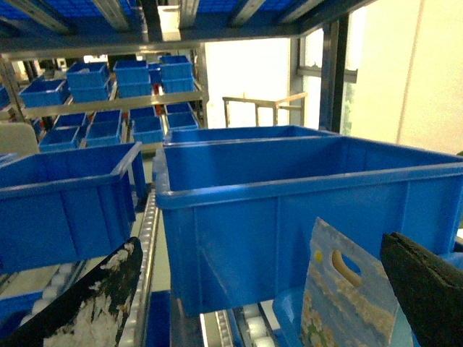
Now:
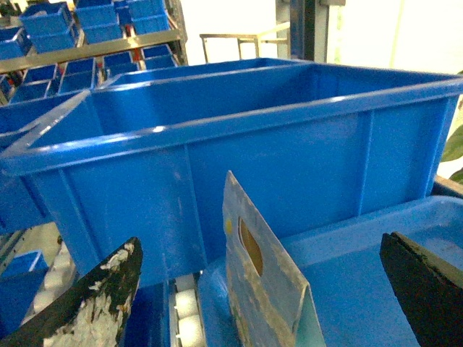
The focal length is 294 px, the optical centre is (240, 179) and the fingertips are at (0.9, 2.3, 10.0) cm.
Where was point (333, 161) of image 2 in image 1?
[378, 218]
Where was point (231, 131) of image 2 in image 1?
[310, 189]
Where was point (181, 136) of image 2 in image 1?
[278, 191]
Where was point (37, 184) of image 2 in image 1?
[174, 218]
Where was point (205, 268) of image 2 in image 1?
[275, 296]
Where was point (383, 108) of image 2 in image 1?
[417, 180]
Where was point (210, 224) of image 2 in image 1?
[283, 261]
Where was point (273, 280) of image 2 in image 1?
[374, 286]
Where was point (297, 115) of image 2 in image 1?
[356, 181]
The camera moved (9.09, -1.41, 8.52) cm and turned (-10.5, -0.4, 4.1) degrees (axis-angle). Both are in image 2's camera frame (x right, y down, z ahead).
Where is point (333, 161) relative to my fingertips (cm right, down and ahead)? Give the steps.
Same point in image 1: (378, 218)
Lens distortion: small
Corrected for the turn = (378, 218) rotated by (10.5, 0.4, -4.1) degrees = (380, 154)
Parallax in x = 380 − 333 = 47 px
Pixels from centre = 380 − 240 = 140 px
Depth = (focal length × move right − pixels from centre × move ahead) / parallax = (294 × 9.09 − 140 × 8.52) / 47 = (2672.46 − 1192.8) / 47 = 1479.66 / 47 = 31.5 cm
Right of the camera = (x − centre x) × depth / focal length = (333 − 240) × 31.5 / 294 = 10.0 cm
Down from the camera = (y − centre y) × depth / focal length = (161 − 179) × 31.5 / 294 = -1.9 cm
From the fingertips = (right, down, depth) − fingertips = (10.0, -1.9, 31.5) − (0.9, 2.3, 10.0) = (9.1, -4.2, 21.5) cm
Between the fingers? no
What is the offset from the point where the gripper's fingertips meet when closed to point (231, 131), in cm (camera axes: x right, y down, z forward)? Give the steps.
Same point in image 1: (310, 189)
Lens distortion: small
Corrected for the turn = (310, 189) rotated by (10.5, 0.4, -4.1) degrees = (312, 130)
Parallax in x = 312 − 231 = 81 px
Pixels from centre = 312 − 240 = 72 px
Depth = (focal length × move right − pixels from centre × move ahead) / parallax = (294 × 9.09 − 72 × 8.52) / 81 = (2672.46 − 613.44) / 81 = 2059.02 / 81 = 25.4 cm
Right of the camera = (x − centre x) × depth / focal length = (231 − 240) × 25.4 / 294 = -0.8 cm
Down from the camera = (y − centre y) × depth / focal length = (131 − 179) × 25.4 / 294 = -4.1 cm
From the fingertips = (right, down, depth) − fingertips = (-0.8, -4.1, 25.4) − (0.9, 2.3, 10.0) = (-1.7, -6.4, 15.4) cm
Between the fingers? no
